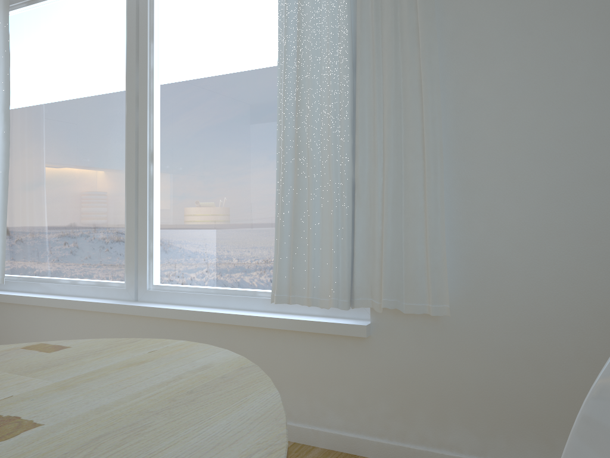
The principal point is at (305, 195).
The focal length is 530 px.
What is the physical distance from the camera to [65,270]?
3.17 meters

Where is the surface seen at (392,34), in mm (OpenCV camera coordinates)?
(349, -643, 2111)

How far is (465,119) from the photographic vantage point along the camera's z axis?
205cm

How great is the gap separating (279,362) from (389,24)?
1.53 meters

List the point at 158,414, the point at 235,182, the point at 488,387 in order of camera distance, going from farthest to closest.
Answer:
the point at 235,182
the point at 488,387
the point at 158,414

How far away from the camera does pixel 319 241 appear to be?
7.18 ft

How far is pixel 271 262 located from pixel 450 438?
1.06 m

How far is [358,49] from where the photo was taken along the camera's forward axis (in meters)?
2.17

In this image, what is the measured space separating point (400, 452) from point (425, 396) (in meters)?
0.25

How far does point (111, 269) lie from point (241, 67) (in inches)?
53.9

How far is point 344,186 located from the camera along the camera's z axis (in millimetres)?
2137

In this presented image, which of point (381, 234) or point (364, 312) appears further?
point (364, 312)

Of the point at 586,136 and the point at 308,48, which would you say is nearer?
the point at 586,136

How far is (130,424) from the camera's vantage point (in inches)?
25.5

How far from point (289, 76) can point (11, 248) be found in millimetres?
2295

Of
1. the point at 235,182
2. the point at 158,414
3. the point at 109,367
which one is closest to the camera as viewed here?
the point at 158,414

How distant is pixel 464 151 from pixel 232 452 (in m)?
1.69

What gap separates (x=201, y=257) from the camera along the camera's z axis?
2714 mm

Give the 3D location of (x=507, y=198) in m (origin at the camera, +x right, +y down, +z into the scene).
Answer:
(0.76, 0.01, 1.96)

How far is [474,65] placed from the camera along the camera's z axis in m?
2.04

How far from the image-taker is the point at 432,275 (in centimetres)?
199

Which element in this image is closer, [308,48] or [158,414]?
[158,414]

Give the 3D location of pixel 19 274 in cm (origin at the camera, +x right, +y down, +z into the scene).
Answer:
(-182, 50, 336)
